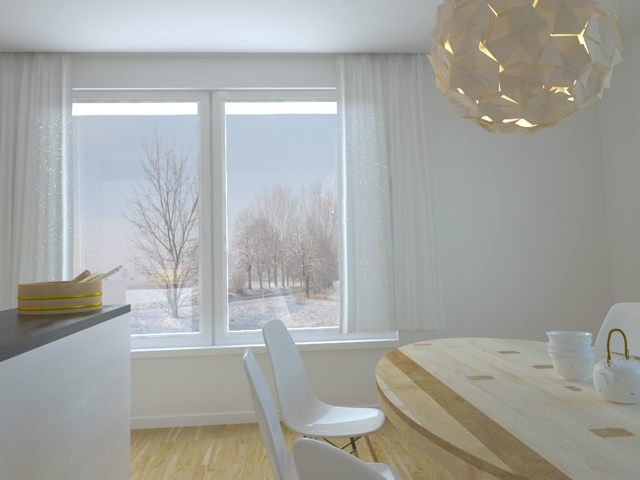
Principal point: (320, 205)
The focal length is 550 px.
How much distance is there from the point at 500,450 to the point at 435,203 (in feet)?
9.85

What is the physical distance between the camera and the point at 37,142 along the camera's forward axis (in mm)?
3965

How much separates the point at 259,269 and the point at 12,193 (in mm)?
1834

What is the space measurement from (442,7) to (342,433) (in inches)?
66.6

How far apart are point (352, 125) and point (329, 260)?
104 centimetres

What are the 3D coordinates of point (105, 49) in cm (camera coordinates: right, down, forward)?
(-155, -112, 399)

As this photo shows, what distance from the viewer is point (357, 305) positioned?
13.2ft

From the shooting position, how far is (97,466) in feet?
7.81

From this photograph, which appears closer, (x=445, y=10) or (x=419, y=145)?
(x=445, y=10)

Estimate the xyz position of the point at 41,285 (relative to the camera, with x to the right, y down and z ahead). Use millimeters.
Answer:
(-1282, 369, 2547)

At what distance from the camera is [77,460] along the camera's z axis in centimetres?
215

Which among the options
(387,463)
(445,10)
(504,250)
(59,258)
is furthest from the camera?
(504,250)

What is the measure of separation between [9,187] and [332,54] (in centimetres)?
254

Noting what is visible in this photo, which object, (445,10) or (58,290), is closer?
(445,10)

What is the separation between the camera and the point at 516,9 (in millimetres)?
1674

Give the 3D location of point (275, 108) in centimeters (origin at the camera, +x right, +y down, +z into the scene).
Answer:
(-35, -75, 429)

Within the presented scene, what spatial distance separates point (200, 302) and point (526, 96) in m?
3.00

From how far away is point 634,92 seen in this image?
3.99 m

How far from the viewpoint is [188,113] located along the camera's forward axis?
4.23 m

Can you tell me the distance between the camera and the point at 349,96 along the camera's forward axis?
4234 millimetres

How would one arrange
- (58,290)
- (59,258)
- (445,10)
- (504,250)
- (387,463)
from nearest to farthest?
(445,10), (58,290), (387,463), (59,258), (504,250)

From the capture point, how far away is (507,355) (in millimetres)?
2409

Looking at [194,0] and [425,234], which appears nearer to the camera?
[194,0]
